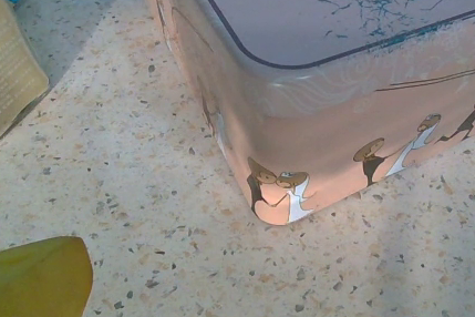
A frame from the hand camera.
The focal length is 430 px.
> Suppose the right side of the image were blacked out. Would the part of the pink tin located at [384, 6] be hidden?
yes
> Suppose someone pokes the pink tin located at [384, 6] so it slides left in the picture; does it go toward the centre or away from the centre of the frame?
toward the centre
